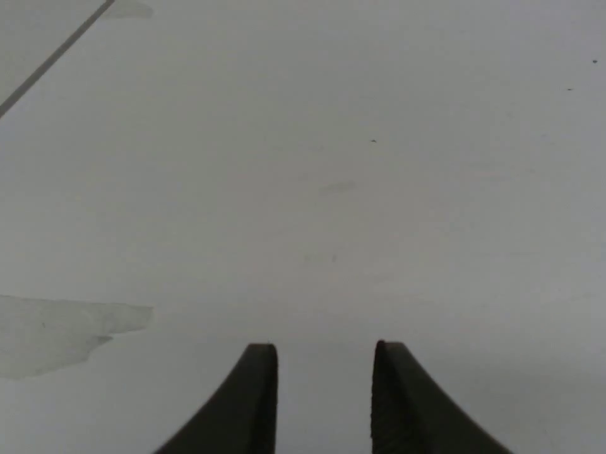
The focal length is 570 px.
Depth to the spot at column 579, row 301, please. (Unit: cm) 26.2
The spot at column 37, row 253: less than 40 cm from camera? Yes
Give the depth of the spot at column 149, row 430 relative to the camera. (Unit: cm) 23.0
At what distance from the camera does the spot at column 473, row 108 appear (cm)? 38.2
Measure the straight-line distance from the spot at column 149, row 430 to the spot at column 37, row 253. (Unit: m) 0.133
